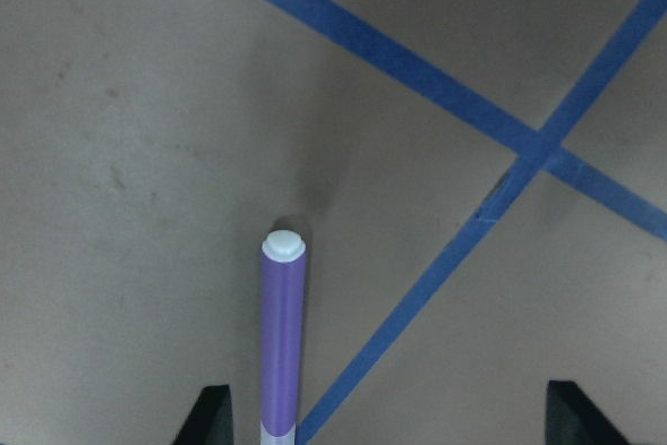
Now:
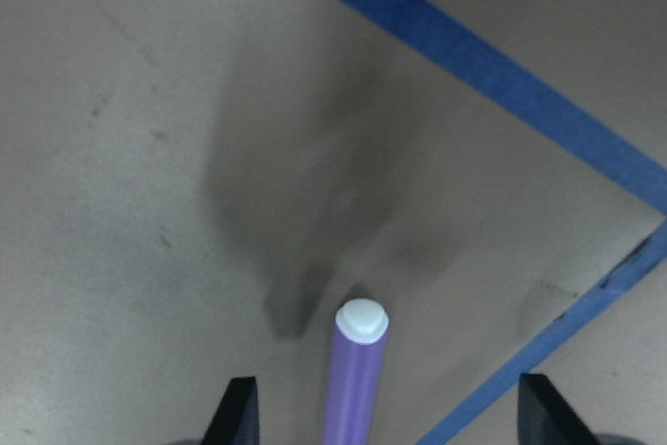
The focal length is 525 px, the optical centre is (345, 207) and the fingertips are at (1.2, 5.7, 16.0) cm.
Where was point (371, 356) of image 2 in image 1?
[291, 274]
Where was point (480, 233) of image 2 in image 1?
[374, 173]
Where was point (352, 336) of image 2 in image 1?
[275, 258]
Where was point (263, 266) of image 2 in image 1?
[201, 203]
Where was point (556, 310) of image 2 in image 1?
[444, 238]
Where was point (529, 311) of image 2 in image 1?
[422, 240]
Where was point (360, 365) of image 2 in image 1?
[284, 281]
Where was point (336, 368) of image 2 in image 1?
[266, 286]
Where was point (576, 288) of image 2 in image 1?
[457, 218]
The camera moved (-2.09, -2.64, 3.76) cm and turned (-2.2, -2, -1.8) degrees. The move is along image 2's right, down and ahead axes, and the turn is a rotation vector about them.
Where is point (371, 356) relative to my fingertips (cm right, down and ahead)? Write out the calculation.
Match in image 1: (291, 274)
Lens distortion: small
With the camera's turn undone = (291, 274) rotated by (2.2, 2, 1.8) degrees = (308, 252)
Shift in y = 252 − 356 = -104 px
Pixels from centre = 252 − 207 = 45 px
Depth = (focal length × move down − pixels from centre × move ahead) / shift = (525 × (-2.64) − 45 × 3.76) / (-104) = (-1386 − 169.2) / (-104) = -1555.2 / (-104) = 15.0 cm
Right of the camera = (x − centre x) × depth / focal length = (371 − 345) × 15.0 / 525 = 0.7 cm
Down from the camera = (y − centre y) × depth / focal length = (356 − 207) × 15.0 / 525 = 4.3 cm
Offset = (right, down, depth) − fingertips = (0.7, 4.3, 15.0) − (1.2, 5.7, 16.0) = (-0.5, -1.4, -1.0) cm
Would closing now pinch that exact spot? maybe
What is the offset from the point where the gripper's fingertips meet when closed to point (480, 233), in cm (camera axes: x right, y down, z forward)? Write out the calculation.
Match in image 1: (374, 173)
Lens distortion: small
With the camera's turn undone = (374, 173) rotated by (2.2, 2, 1.8) degrees = (394, 154)
Shift in x = 394 − 480 = -86 px
Pixels from centre = 394 − 345 = 49 px
Depth = (focal length × move right − pixels from centre × move ahead) / shift = (525 × (-2.09) − 49 × 3.76) / (-86) = (-1097.25 − 184.24) / (-86) = -1281.49 / (-86) = 14.9 cm
Right of the camera = (x − centre x) × depth / focal length = (480 − 345) × 14.9 / 525 = 3.8 cm
Down from the camera = (y − centre y) × depth / focal length = (233 − 207) × 14.9 / 525 = 0.7 cm
Offset = (right, down, depth) − fingertips = (3.8, 0.7, 14.9) − (1.2, 5.7, 16.0) = (2.6, -5.0, -1.1) cm
Would closing now pinch that exact spot? no
